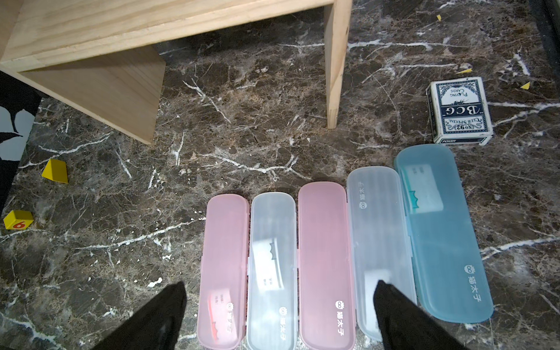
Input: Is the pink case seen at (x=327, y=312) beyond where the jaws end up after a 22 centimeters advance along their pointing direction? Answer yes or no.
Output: no
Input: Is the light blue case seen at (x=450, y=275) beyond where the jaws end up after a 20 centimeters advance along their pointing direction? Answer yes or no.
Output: no
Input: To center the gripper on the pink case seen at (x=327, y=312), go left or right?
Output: right
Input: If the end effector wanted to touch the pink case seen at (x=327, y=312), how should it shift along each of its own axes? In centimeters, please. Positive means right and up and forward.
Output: 6.8, -18.6, 10.4
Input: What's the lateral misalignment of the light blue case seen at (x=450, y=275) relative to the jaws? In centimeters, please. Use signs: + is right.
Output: 22.0
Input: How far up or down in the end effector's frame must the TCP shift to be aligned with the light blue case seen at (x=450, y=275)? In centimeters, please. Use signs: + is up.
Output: -12.5
